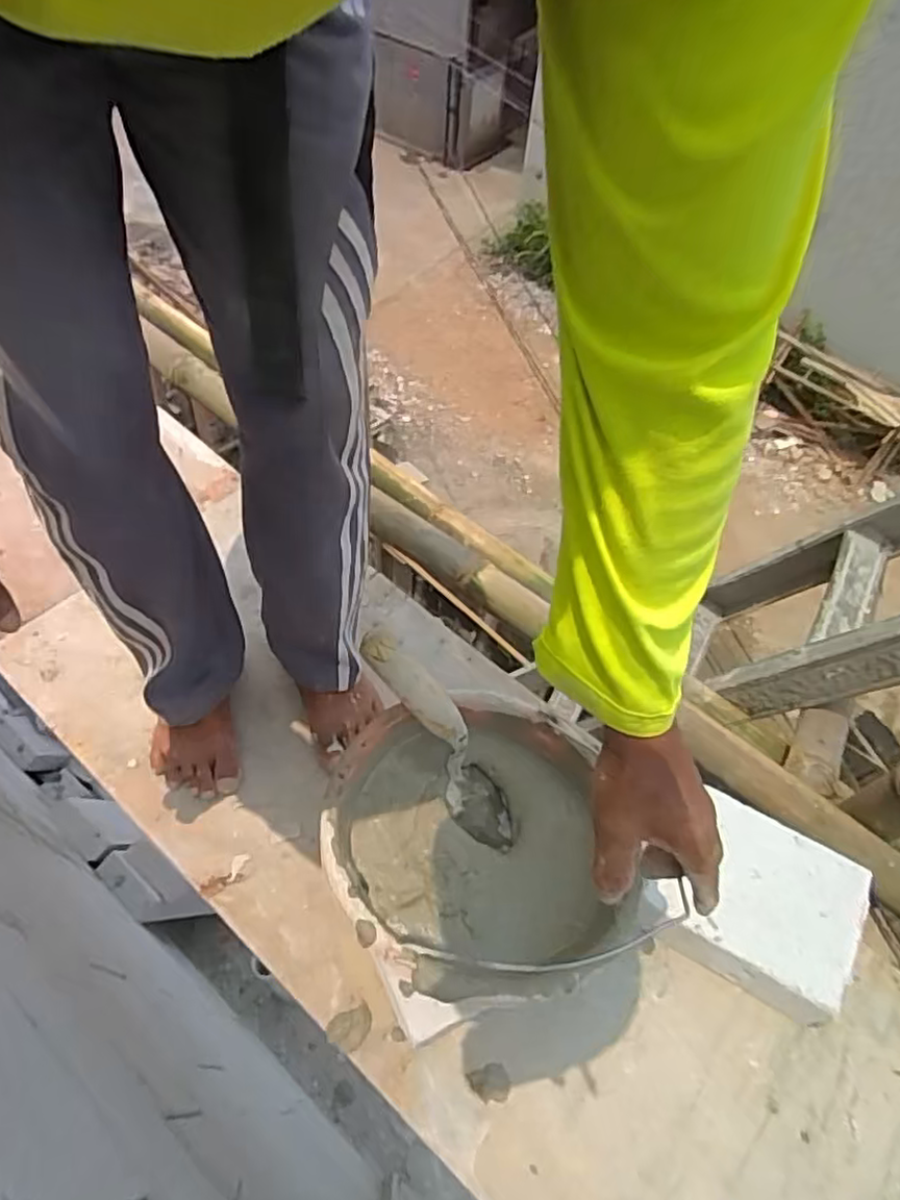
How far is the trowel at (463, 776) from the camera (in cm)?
58.4
